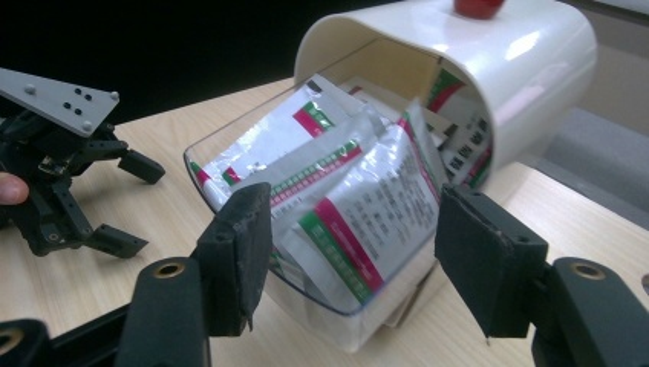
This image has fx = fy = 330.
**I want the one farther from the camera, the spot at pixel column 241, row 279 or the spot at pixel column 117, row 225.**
spot at pixel column 117, row 225

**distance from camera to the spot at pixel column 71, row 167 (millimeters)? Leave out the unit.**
284

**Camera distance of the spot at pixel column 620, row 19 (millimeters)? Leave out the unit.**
1102

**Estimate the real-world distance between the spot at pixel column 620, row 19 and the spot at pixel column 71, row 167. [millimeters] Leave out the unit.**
1549

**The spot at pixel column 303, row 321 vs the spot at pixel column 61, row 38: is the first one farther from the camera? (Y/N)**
N

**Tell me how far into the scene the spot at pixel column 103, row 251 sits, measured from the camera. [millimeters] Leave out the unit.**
265

